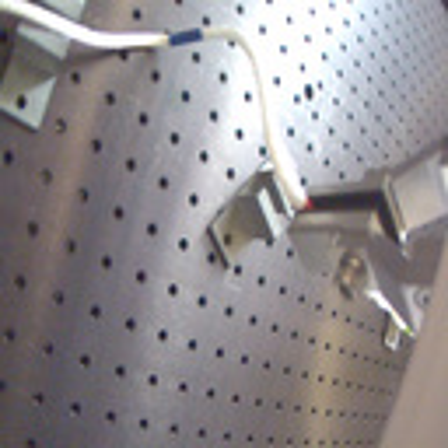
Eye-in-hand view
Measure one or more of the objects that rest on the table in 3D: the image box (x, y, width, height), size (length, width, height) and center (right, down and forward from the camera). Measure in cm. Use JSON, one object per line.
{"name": "metal bracket", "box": [210, 164, 84, 102], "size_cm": [7.2, 4.2, 2.9], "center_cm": [2.6, -0.5, 26.9]}

